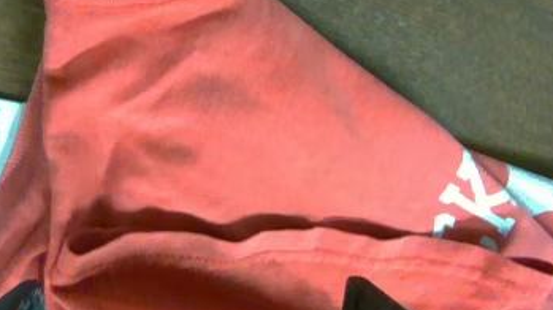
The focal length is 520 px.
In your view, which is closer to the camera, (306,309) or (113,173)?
(113,173)

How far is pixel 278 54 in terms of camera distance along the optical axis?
0.534 feet

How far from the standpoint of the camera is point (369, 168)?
19.6 cm

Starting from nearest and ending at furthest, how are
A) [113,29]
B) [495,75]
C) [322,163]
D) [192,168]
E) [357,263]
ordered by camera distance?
[113,29], [192,168], [322,163], [357,263], [495,75]

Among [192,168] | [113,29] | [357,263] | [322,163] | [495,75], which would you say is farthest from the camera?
[495,75]

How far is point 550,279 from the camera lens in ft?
0.751

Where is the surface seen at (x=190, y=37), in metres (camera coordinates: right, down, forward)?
(-0.026, -0.035, 0.149)

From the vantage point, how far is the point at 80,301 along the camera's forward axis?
15.0 cm

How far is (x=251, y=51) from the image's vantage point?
0.518 feet

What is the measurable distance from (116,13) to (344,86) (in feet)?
0.274

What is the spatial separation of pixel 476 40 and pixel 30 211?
18.6 centimetres

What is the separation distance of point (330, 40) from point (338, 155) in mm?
44

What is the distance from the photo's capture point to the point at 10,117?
0.489 ft

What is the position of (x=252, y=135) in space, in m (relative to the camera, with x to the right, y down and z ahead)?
(-0.008, -0.007, 0.169)

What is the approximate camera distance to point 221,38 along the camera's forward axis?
0.499ft

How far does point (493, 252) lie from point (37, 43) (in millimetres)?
191

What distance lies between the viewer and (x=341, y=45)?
0.197 m

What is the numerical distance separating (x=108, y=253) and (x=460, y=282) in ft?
0.473

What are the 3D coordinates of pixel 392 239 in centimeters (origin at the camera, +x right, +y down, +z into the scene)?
(4.3, 3.2, 20.9)

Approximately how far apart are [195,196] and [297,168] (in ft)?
0.122

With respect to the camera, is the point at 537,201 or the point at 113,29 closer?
the point at 113,29

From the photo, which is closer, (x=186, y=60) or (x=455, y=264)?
(x=186, y=60)

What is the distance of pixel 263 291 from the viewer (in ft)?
0.629
